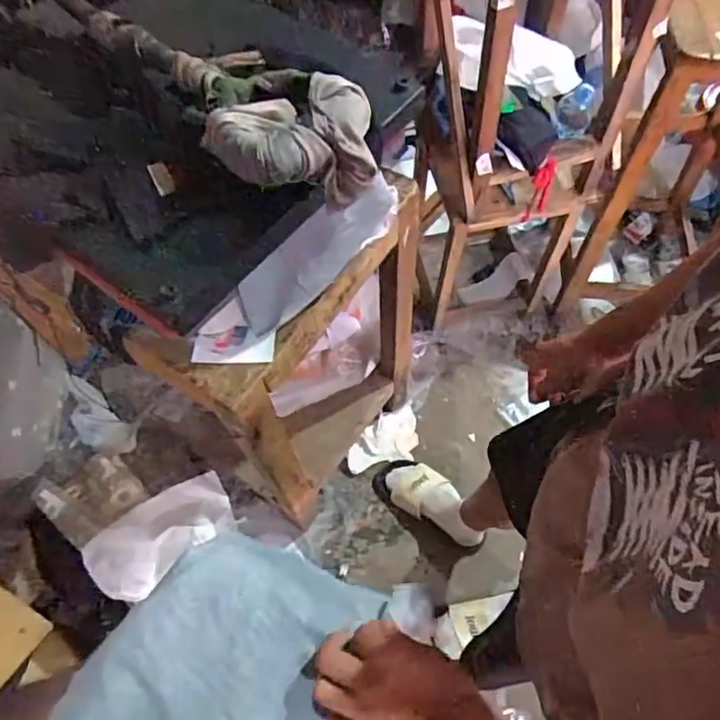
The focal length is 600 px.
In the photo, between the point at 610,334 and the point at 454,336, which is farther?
the point at 454,336

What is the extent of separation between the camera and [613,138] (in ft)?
3.399

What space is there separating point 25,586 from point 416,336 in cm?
99.9

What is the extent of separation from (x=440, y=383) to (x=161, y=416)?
0.664 meters

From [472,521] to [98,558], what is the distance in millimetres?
721

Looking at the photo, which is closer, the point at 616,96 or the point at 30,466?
the point at 616,96

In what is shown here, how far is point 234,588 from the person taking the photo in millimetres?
593

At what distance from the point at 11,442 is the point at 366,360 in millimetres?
804

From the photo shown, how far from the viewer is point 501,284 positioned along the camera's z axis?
1657mm

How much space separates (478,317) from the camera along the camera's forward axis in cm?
160.1

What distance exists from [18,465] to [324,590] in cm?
104.7

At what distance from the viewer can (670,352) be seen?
12.15 inches

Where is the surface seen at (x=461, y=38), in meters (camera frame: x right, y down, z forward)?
(0.184, -0.578, 1.046)

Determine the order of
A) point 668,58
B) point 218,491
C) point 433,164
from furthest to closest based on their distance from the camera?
1. point 218,491
2. point 433,164
3. point 668,58

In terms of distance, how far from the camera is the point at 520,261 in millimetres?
1665

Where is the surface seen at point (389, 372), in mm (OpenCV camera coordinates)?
(72, 27, 1355)

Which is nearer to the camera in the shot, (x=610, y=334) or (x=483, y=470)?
(x=610, y=334)

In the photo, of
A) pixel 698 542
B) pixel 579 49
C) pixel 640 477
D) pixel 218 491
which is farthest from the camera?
pixel 579 49

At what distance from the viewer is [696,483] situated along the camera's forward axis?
262mm

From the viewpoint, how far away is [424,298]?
159.6 cm

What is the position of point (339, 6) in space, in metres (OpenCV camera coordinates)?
(-0.065, -1.252, 2.108)

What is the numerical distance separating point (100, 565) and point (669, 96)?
54.16 inches

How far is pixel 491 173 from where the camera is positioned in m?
0.996
